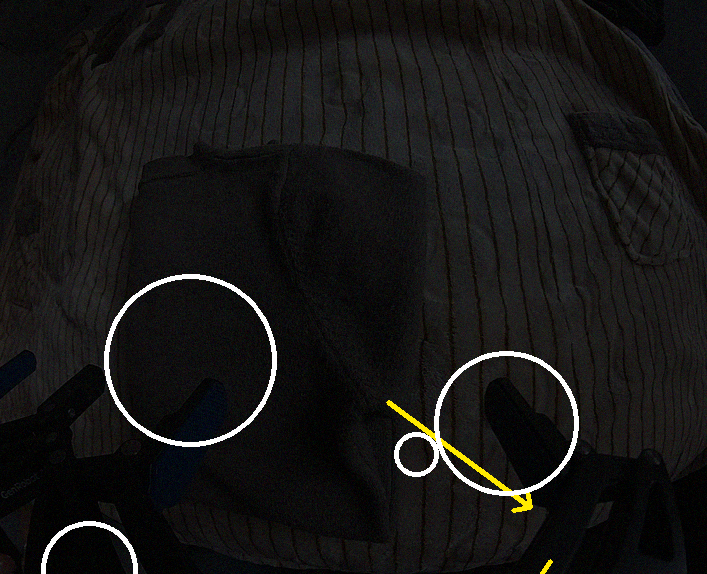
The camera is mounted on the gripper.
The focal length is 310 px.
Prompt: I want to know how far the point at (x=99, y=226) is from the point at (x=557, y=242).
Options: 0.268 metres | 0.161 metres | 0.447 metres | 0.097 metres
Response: 0.447 metres

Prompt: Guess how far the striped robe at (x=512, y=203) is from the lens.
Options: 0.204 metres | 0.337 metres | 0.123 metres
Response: 0.204 metres

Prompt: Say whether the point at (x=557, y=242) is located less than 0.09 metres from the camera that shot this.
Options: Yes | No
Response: No

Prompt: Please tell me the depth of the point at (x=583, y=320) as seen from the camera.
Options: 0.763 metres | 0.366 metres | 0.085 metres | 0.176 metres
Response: 0.176 metres

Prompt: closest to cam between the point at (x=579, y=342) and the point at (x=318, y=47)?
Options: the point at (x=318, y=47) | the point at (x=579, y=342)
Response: the point at (x=579, y=342)

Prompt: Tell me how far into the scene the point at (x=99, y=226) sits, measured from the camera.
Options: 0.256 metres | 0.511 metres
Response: 0.256 metres

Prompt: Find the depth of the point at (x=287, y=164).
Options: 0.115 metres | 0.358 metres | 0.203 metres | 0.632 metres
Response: 0.203 metres

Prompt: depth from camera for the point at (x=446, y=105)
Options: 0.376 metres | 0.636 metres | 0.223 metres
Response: 0.223 metres

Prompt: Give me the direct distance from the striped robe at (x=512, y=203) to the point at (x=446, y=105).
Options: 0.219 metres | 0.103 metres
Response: 0.103 metres

